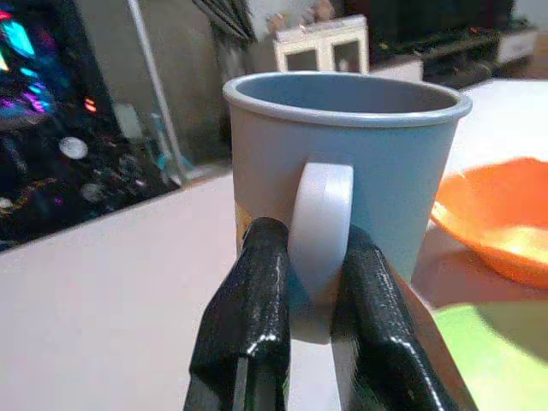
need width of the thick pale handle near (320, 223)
1.2 centimeters
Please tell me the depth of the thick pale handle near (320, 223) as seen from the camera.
7.4 centimeters
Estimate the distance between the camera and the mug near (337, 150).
9.0 centimeters
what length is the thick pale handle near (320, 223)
3.4 centimeters
